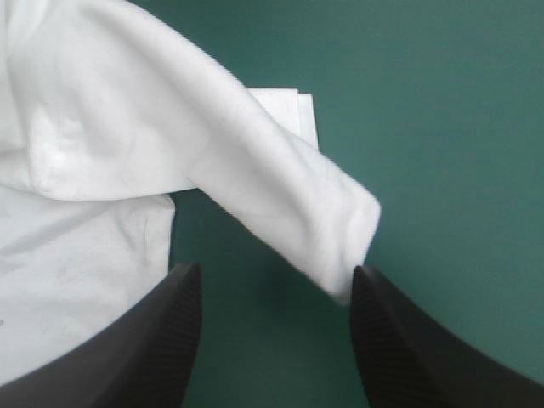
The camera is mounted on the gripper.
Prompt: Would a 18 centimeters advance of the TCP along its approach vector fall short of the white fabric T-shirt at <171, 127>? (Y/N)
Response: N

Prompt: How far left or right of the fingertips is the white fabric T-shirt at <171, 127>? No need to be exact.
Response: Roughly 2 inches to the left.

